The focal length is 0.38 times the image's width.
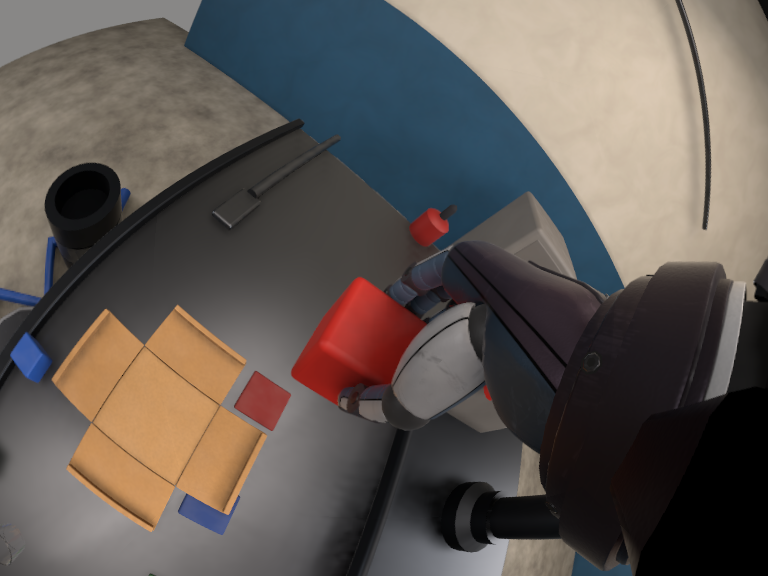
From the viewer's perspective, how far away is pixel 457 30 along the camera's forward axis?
145.3 centimetres

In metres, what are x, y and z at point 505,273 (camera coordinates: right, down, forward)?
(0.034, -0.004, 0.077)

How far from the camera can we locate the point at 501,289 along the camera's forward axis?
73 mm

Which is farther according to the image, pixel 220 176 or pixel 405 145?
pixel 405 145

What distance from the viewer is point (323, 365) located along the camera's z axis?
12.8 centimetres

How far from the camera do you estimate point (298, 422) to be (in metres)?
0.478

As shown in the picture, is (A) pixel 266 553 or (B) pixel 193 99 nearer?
(A) pixel 266 553

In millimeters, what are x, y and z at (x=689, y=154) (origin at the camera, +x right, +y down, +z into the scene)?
(2526, -1104, 1286)

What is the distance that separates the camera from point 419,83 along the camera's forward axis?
5.886 ft

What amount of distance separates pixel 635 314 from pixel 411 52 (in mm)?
2346

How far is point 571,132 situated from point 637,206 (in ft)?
3.008

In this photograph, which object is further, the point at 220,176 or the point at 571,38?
the point at 571,38

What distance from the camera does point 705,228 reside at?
143.8cm

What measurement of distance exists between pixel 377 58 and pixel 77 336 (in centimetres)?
234.3

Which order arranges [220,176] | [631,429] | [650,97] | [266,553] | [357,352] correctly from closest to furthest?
[631,429], [357,352], [266,553], [220,176], [650,97]

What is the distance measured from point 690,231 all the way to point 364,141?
3210 millimetres

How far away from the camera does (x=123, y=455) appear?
0.256 metres

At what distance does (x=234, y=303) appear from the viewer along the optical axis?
0.502m

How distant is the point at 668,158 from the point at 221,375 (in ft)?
9.918

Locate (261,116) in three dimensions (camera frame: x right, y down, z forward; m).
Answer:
(-1.047, -1.465, 2.065)

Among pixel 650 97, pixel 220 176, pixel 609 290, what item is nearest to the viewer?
pixel 220 176

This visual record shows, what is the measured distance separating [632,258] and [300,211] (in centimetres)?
297.0

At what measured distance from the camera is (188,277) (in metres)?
0.459
